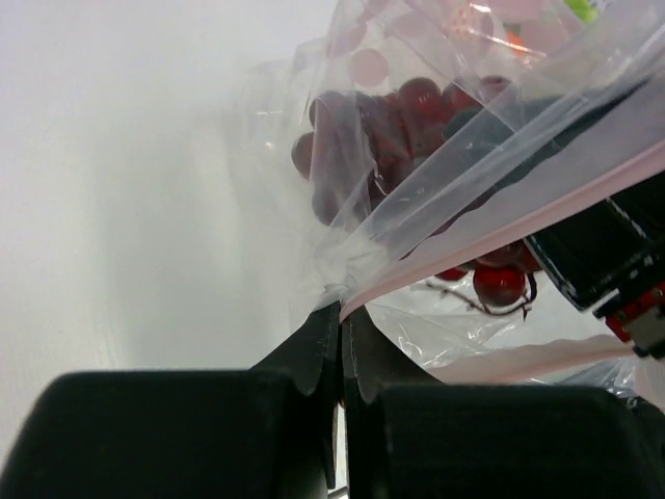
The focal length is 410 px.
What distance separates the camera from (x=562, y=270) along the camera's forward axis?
0.115 metres

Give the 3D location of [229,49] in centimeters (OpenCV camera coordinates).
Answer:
(-9.0, -16.6, 33.3)

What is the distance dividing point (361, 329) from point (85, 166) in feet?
0.823

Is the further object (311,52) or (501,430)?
(311,52)

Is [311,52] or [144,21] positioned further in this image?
[311,52]

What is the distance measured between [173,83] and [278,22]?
0.118 meters

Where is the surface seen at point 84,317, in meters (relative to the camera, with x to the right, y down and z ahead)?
(-0.159, 0.042, 0.252)

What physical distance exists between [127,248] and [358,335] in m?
0.224

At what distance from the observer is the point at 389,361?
87 millimetres

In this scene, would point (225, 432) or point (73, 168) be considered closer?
point (225, 432)

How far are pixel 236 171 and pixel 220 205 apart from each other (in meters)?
0.031

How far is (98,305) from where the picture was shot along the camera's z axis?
257mm

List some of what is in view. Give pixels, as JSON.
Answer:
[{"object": "zip-top bag", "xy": [353, 239]}]

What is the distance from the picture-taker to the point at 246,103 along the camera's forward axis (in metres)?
0.330

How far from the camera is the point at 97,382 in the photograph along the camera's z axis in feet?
0.112

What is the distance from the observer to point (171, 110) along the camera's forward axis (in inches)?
11.92

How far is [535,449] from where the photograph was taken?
0.031 metres

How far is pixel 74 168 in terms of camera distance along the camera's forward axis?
0.267 meters
